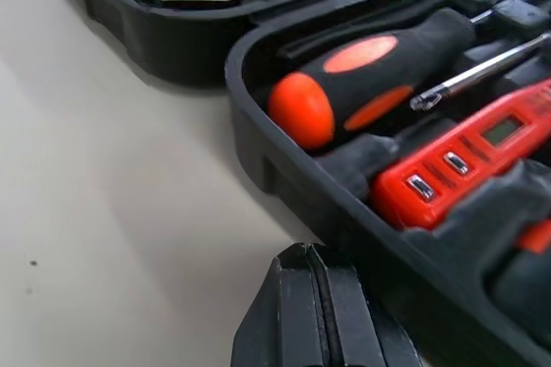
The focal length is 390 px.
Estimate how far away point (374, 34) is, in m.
0.132
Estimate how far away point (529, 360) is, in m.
0.066
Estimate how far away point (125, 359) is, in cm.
8.7
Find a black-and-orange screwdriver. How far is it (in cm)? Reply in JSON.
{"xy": [352, 84], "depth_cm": 10.8}
